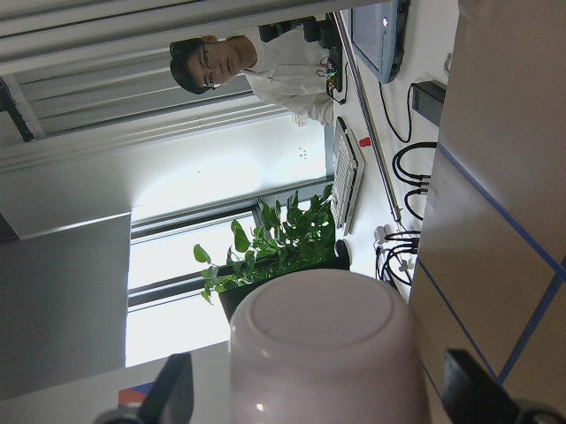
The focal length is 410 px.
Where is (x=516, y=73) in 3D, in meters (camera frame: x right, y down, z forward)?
(0.221, -0.132, 0.390)

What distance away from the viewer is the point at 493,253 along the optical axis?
1.642 feet

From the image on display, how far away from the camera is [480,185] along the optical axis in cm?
49.2

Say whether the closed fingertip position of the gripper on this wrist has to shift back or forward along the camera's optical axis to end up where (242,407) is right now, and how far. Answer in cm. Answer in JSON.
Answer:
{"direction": "back", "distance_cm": 4.1}

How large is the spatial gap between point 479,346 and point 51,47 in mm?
627

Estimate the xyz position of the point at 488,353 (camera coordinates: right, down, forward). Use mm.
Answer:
(282, 197, 568)

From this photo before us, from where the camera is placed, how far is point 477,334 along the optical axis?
23.13 inches

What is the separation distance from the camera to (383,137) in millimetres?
938

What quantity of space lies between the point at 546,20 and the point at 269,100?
132.1cm

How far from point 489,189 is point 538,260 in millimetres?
95

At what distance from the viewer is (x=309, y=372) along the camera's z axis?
105 millimetres

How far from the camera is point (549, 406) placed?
0.465 metres

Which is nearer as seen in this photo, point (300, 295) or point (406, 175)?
point (300, 295)

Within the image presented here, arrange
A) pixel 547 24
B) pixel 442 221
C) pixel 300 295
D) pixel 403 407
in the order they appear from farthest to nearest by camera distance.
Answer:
1. pixel 442 221
2. pixel 547 24
3. pixel 300 295
4. pixel 403 407

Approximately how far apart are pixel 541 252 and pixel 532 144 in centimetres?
11.1

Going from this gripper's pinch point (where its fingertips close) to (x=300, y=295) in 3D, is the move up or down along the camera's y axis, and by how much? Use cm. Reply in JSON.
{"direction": "up", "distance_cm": 3.1}

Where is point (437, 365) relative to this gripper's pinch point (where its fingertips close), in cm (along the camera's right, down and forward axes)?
(27.0, 22.6, 59.9)

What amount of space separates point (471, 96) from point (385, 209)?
1.954ft

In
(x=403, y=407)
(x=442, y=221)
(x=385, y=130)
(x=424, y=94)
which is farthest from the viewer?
(x=385, y=130)

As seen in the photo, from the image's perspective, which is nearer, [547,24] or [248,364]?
[248,364]

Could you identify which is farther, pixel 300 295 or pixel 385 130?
pixel 385 130

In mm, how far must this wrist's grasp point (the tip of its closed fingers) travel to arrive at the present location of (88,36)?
325

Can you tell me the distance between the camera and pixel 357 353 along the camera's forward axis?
0.106m

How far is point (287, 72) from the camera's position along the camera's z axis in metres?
1.469

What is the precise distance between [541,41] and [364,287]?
1.127ft

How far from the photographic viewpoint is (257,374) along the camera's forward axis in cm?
11.2

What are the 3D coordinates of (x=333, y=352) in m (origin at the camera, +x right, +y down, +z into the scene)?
(0.013, 0.036, 0.107)
